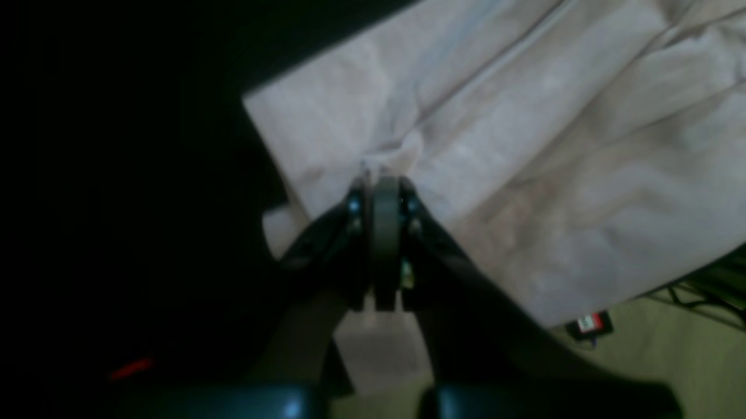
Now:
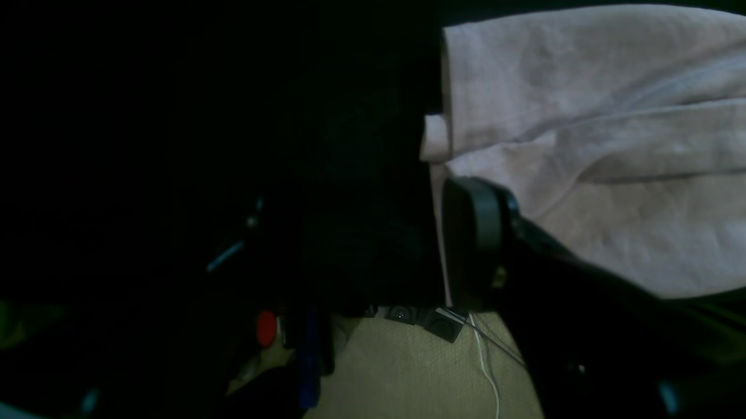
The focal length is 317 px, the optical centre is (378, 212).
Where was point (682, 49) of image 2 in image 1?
[506, 54]
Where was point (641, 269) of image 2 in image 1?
[542, 298]
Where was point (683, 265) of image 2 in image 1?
[580, 281]
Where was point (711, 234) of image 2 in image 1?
[598, 240]
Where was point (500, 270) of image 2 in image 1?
on the gripper
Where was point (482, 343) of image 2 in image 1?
hidden
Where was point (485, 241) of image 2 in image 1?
on the gripper
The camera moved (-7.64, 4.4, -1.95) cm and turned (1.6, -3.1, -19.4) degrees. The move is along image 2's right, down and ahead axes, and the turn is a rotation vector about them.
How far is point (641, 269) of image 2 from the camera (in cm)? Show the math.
Same point in image 1: (542, 298)
Lens distortion: small
Corrected for the turn = (542, 298) rotated by (-1.6, 3.1, 19.4) degrees = (525, 365)
Parallax in x = 525 − 641 = -116 px
Pixels from centre = 525 − 378 = 147 px
Depth = (focal length × move right − pixels from centre × move ahead) / parallax = (317 × (-7.64) − 147 × (-1.95)) / (-116) = (-2421.88 − (-286.65)) / (-116) = -2135.23 / (-116) = 18.4 cm
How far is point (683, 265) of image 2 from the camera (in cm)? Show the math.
Same point in image 1: (580, 281)
Lens distortion: small
Corrected for the turn = (580, 281) rotated by (-1.6, 3.1, 19.4) degrees = (569, 362)
Parallax in x = 569 − 683 = -114 px
Pixels from centre = 569 − 378 = 191 px
Depth = (focal length × move right − pixels from centre × move ahead) / parallax = (317 × (-7.64) − 191 × (-1.95)) / (-114) = (-2421.88 − (-372.45)) / (-114) = -2049.43 / (-114) = 18.0 cm
